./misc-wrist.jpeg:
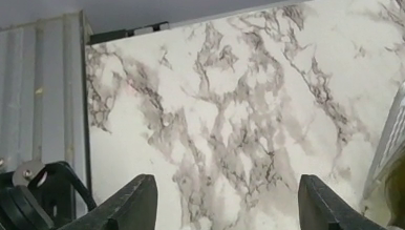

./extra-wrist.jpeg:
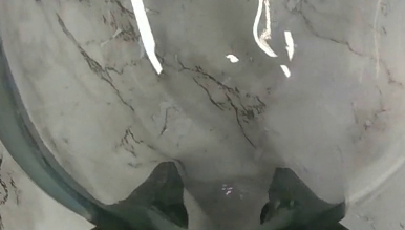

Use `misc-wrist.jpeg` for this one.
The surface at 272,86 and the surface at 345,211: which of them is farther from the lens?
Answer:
the surface at 272,86
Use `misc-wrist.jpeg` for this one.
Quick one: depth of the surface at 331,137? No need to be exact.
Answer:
about 398 mm
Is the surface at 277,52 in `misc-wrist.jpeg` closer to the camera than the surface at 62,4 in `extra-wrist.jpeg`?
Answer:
no
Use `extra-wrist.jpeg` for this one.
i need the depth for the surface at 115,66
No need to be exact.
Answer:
about 143 mm
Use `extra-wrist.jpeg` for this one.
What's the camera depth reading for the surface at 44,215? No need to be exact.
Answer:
about 172 mm
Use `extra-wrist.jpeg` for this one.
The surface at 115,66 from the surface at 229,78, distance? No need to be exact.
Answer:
about 35 mm
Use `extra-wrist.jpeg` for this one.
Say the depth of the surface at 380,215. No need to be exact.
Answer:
about 145 mm
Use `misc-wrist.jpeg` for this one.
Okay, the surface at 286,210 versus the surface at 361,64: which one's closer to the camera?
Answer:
the surface at 286,210
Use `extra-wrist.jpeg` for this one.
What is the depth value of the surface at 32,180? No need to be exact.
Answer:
about 169 mm
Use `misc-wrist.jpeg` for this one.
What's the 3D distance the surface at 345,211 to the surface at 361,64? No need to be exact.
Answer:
about 365 mm
